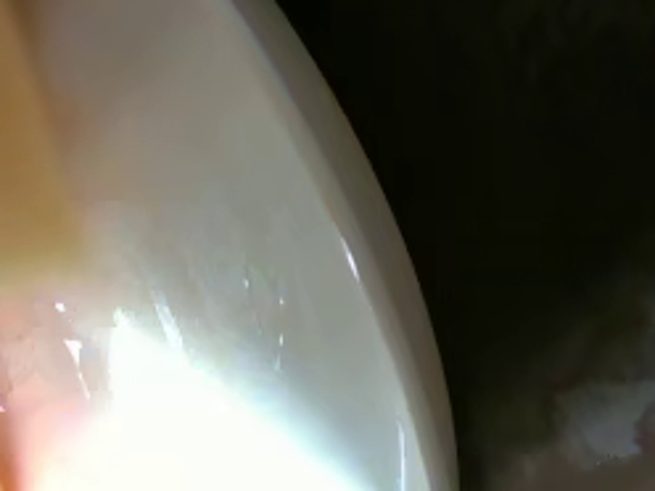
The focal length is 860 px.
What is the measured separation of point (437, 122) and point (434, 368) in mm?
28

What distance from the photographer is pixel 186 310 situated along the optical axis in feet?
0.342

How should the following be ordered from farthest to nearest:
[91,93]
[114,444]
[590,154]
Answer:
[114,444], [91,93], [590,154]

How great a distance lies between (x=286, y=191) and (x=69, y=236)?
0.031 m

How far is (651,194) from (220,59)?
45 millimetres

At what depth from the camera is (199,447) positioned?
0.372 feet

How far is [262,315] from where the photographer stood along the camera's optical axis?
3.92 inches

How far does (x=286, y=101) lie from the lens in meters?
0.087

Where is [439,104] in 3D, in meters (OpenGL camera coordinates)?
(0.011, 0.014, -0.082)

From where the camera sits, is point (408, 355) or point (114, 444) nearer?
point (408, 355)

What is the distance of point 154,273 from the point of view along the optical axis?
0.104m

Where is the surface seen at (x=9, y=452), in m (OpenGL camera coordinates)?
(-0.045, -0.030, -0.131)

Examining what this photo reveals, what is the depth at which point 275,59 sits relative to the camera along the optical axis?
3.39 inches

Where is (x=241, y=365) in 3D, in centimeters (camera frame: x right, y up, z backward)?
(-1.0, -1.4, -10.4)

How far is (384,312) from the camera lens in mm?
92

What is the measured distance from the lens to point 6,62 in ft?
0.328

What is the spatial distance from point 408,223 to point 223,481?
0.047 metres

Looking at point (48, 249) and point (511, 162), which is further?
point (48, 249)

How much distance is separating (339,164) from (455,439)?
0.115 ft

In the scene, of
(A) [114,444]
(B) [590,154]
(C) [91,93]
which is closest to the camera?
(B) [590,154]

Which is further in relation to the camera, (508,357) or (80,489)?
(80,489)

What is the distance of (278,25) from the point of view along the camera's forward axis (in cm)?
8.6
